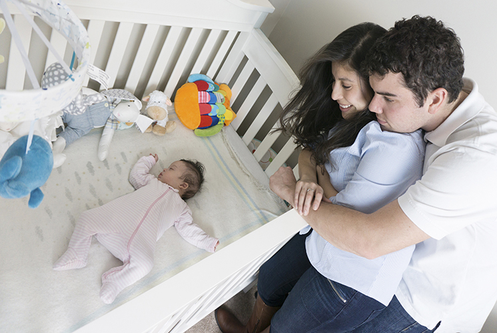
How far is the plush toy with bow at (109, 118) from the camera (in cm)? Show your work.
Endpoints: (53, 164), (141, 102)
True span ≈ 41.4 cm
Span in pixels = sqrt((141 - 53)^2 + (164 - 102)^2) = 108 px
Focal length ≈ 330 px
Distance = focal length * true span / span in pixels = 330 * 41.4 / 108 = 126.5 cm
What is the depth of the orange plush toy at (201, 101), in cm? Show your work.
Endpoints: (203, 74), (203, 136)
True span ≈ 28.8 cm
Span in pixels = 136 - 74 = 62 px
Distance = focal length * true span / span in pixels = 330 * 28.8 / 62 = 153.3 cm
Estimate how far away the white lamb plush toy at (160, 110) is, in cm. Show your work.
Endpoints: (159, 90), (159, 135)
True span ≈ 19.4 cm
Span in pixels = 135 - 90 = 45 px
Distance = focal length * true span / span in pixels = 330 * 19.4 / 45 = 142.3 cm
